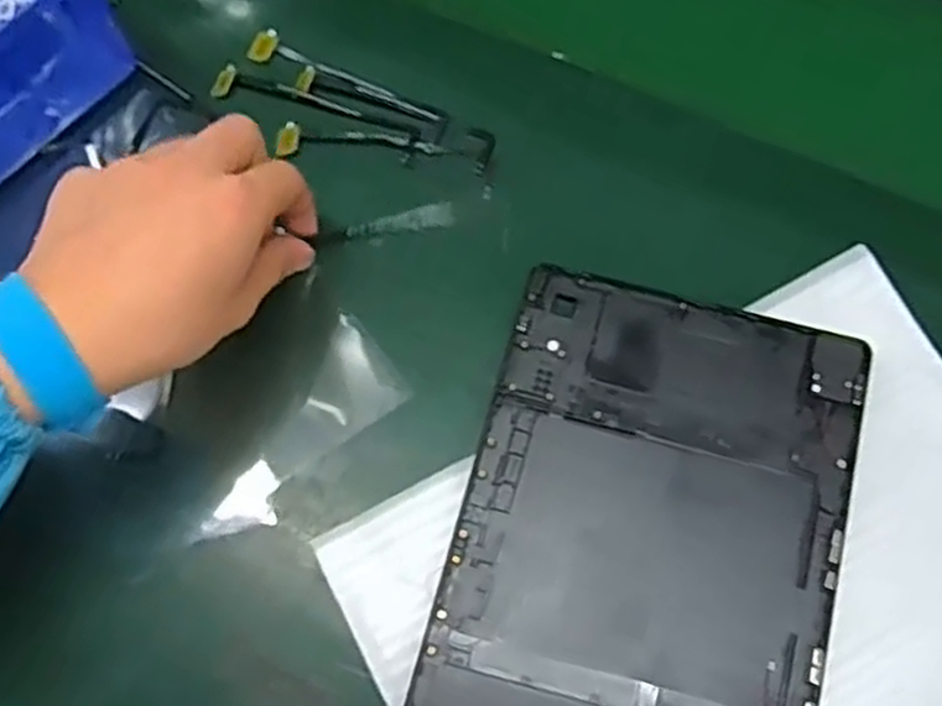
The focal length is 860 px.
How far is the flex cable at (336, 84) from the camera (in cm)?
41.7
